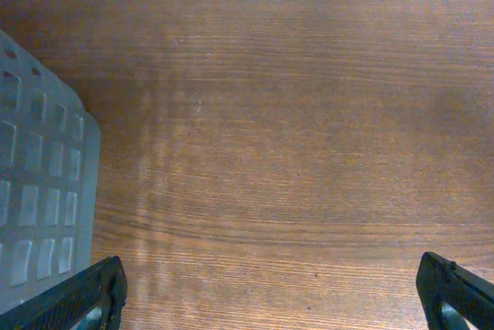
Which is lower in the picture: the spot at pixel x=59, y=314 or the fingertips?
In the picture, the spot at pixel x=59, y=314 appears lower than the fingertips.

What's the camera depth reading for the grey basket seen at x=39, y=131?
The depth of the grey basket seen at x=39, y=131 is 21.6 centimeters.

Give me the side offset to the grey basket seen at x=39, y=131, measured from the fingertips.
The lateral move that lines the hand up with the grey basket seen at x=39, y=131 is 17.2 centimeters left.

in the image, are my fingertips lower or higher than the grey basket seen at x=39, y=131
The fingertips are lower in the image.

